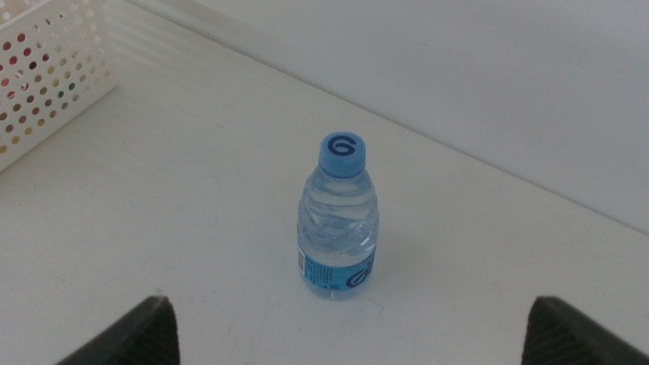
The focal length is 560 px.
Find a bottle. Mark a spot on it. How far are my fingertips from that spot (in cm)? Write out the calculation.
Where the fingertips would meet: at (347, 344), depth: about 11.9 cm
Bottle: at (338, 212), depth: about 40.4 cm
Forward = object depth - fingertip depth = 40.4 - 11.9 = 28.5 cm
Right of the fingertips: about 1.1 cm
Down from the fingertips: about -1.7 cm
Total distance = sqrt(forward^2 + right^2 + down^2) = sqrt(28.5^2 + 1.1^2 + (-1.7)^2) = 28.6 cm
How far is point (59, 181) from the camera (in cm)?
56.5
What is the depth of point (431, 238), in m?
0.542
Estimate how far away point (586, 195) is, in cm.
56.6
